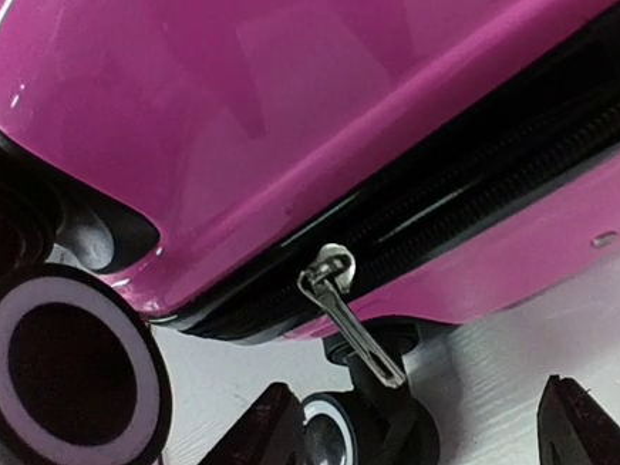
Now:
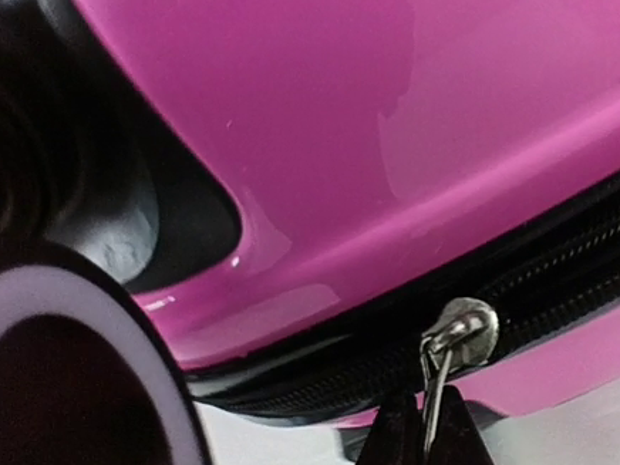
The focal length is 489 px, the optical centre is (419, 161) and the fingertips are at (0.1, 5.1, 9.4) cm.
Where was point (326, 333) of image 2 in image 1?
[238, 280]
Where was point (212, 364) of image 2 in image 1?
[177, 308]
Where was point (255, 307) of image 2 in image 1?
[187, 270]
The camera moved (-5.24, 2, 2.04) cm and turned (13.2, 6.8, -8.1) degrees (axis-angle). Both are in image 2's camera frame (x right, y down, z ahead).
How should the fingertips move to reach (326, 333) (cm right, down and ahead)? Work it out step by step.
Match in image 1: (238, 280)
Lens distortion: too large to triangulate
Estimated depth ≈ 8.8 cm
Right of the camera ≈ -1.8 cm
Down from the camera ≈ 3.3 cm
From the fingertips = (right, down, depth) - fingertips = (-1.8, 3.3, 8.8) - (0.1, 5.1, 9.4) = (-1.9, -1.8, -0.6) cm
Would closing now pinch that exact spot? no
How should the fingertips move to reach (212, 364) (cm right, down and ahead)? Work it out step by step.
Match in image 1: (177, 308)
Lens distortion: too large to triangulate
Estimated depth ≈ 9.2 cm
Right of the camera ≈ -4.4 cm
Down from the camera ≈ 4.4 cm
From the fingertips = (right, down, depth) - fingertips = (-4.4, 4.4, 9.2) - (0.1, 5.1, 9.4) = (-4.5, -0.7, -0.2) cm
Would closing now pinch that exact spot? maybe
